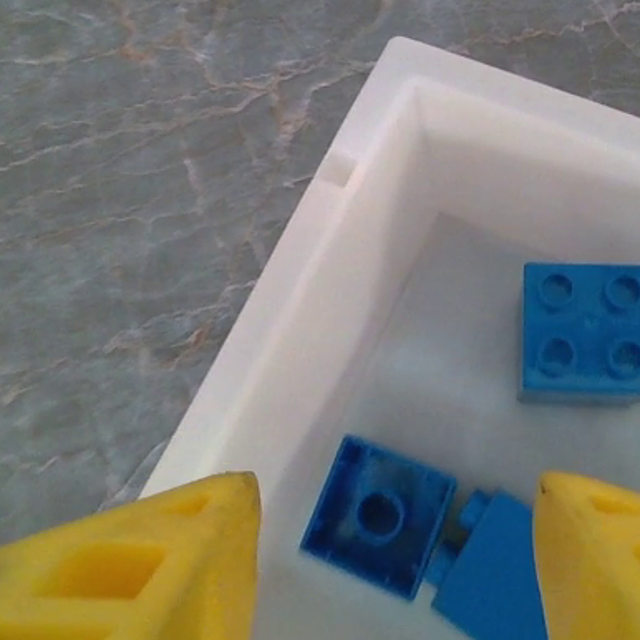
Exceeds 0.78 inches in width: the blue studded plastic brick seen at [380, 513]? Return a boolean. True
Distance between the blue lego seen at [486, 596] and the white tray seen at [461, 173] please 4.0 inches
